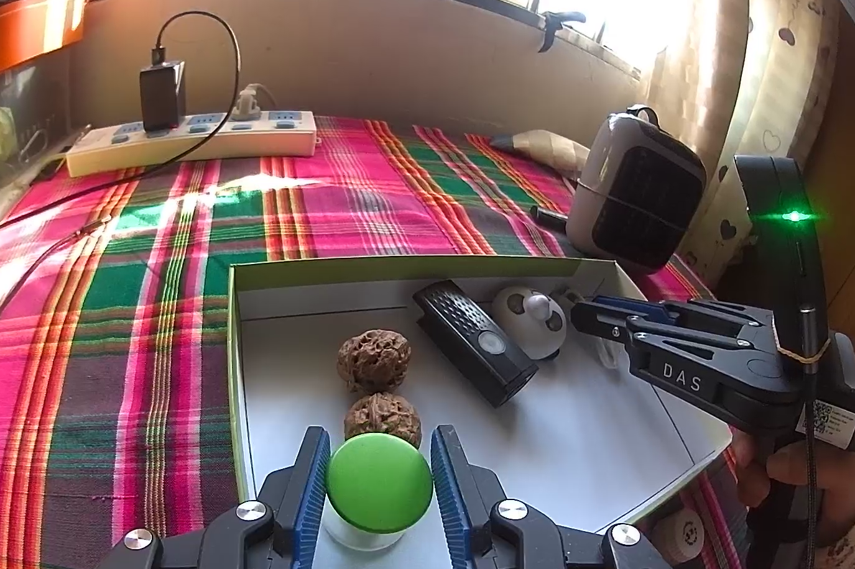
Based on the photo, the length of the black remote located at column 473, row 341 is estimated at 65 mm.
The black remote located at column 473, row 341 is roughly 28 mm across.
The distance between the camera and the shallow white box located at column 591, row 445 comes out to 168 mm.
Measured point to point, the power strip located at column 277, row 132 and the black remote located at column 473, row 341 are 267 mm apart.
